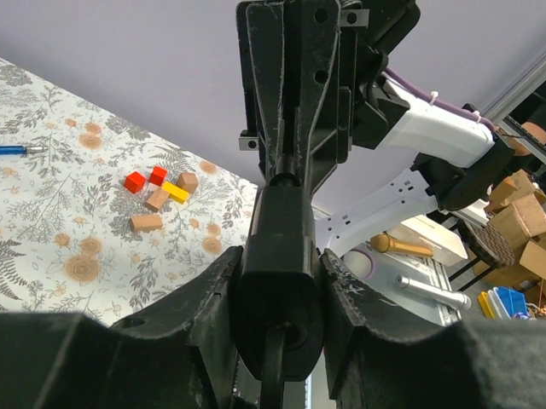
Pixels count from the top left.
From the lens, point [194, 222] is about 69.5 cm away.
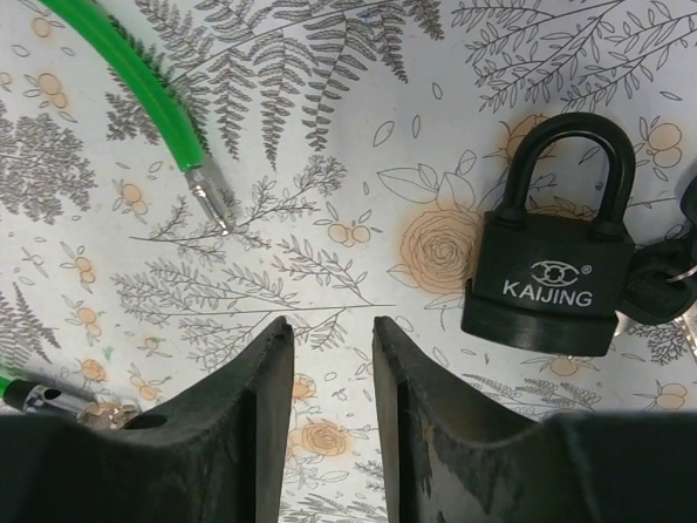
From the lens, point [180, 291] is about 26.7 cm away.
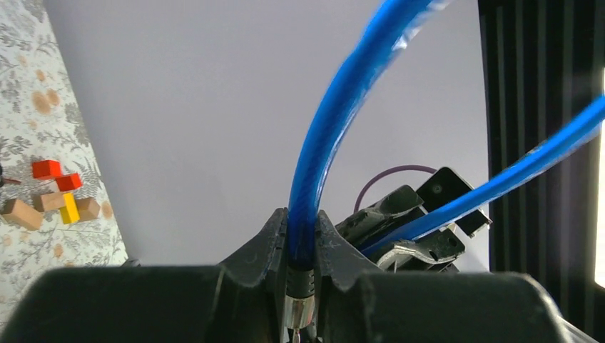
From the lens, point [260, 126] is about 72.3 cm away.
